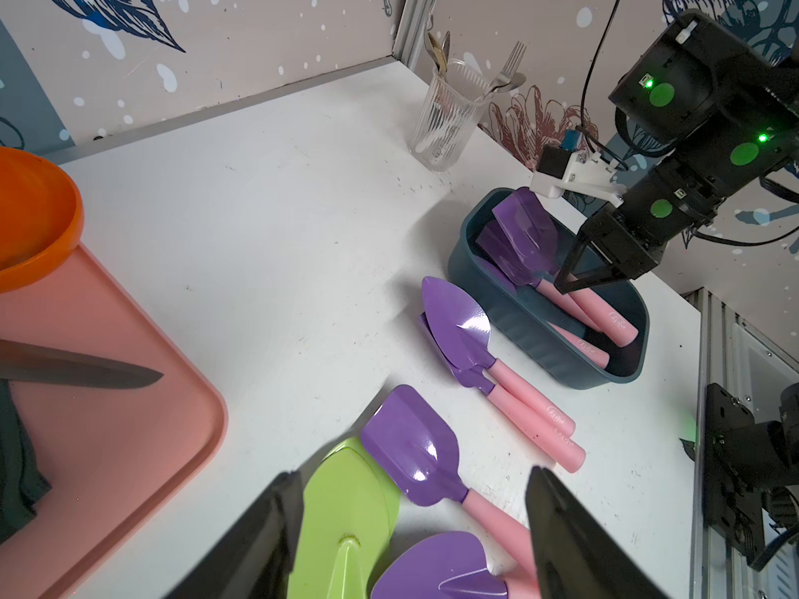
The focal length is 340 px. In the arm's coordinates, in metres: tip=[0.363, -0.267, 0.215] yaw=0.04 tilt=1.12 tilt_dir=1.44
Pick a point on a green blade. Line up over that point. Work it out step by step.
Green blade: at (346, 497)
Where the gripper would land: (328, 522)
Gap right in the image ~ 0.012 m
Gap up in the image ~ 0.016 m
Image right, in the arm's axes = (cos(yaw), sin(yaw)) = (cos(0.04), sin(0.04)) = (0.999, 0.040)
Image up, in the arm's axes = (-sin(yaw), cos(yaw)) = (-0.040, 0.999)
Move = gap right * image right + gap up * image up = 0.012 * (0.999, 0.040) + 0.016 * (-0.040, 0.999) = (0.011, 0.016) m
Goal = tip + move = (0.363, -0.267) + (0.011, 0.016) = (0.374, -0.251) m
Length of the move = sqrt(0.011**2 + 0.016**2) = 0.019 m
Lined up already (within 0.02 m)? 0.019 < 0.02, so yes
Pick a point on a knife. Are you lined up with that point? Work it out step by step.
Knife: at (72, 368)
Where the gripper would land: (328, 522)
Gap right in the image ~ -0.191 m
Gap up in the image ~ 0.084 m
Image right, in the arm's axes = (cos(yaw), sin(yaw)) = (cos(0.04), sin(0.04)) = (0.999, 0.040)
Image up, in the arm's axes = (-sin(yaw), cos(yaw)) = (-0.040, 0.999)
Move = gap right * image right + gap up * image up = -0.191 * (0.999, 0.040) + 0.084 * (-0.040, 0.999) = (-0.194, 0.076) m
Goal = tip + move = (0.363, -0.267) + (-0.194, 0.076) = (0.169, -0.191) m
Length of the move = sqrt((-0.194)**2 + 0.076**2) = 0.208 m
Lined up (within 0.02 m)? 0.208 >= 0.02, so no
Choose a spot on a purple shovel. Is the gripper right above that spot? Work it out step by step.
Purple shovel: at (409, 446)
Where the gripper would land: (328, 522)
Gap right in the image ~ 0.057 m
Gap up in the image ~ 0.050 m
Image right, in the arm's axes = (cos(yaw), sin(yaw)) = (cos(0.04), sin(0.04)) = (0.999, 0.040)
Image up, in the arm's axes = (-sin(yaw), cos(yaw)) = (-0.040, 0.999)
Move = gap right * image right + gap up * image up = 0.057 * (0.999, 0.040) + 0.050 * (-0.040, 0.999) = (0.055, 0.052) m
Goal = tip + move = (0.363, -0.267) + (0.055, 0.052) = (0.418, -0.215) m
Length of the move = sqrt(0.055**2 + 0.052**2) = 0.076 m
Lined up (within 0.02 m)? 0.076 >= 0.02, so no
